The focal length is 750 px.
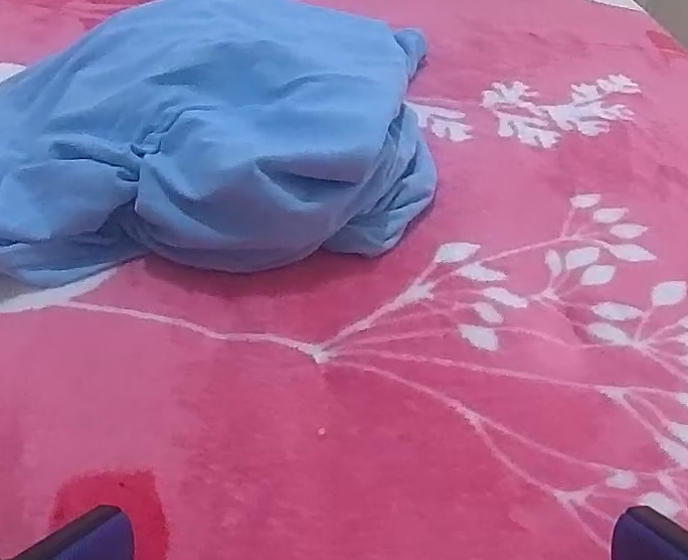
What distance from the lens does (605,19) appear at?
23.23 inches

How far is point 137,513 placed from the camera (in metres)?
0.232

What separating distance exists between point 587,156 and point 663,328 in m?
0.140

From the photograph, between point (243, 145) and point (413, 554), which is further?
point (243, 145)

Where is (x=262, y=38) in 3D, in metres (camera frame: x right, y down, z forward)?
(-0.040, -0.117, 0.352)

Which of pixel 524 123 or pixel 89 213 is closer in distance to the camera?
pixel 89 213

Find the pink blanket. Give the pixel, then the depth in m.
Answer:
(256, 422), 0.263 m

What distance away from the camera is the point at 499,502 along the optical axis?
0.238 meters

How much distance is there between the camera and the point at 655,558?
0.105 meters

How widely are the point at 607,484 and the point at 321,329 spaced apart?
12.6 cm

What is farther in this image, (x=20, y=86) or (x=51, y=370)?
(x=20, y=86)

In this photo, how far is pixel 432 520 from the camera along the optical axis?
9.16 inches

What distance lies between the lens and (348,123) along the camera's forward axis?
0.312 m

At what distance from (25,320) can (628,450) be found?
246 mm

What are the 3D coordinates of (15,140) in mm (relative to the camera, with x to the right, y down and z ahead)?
(-173, -76, 367)

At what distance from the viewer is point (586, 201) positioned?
0.373 metres

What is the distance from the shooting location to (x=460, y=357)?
0.949 feet

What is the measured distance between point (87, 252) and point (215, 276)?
0.062 metres
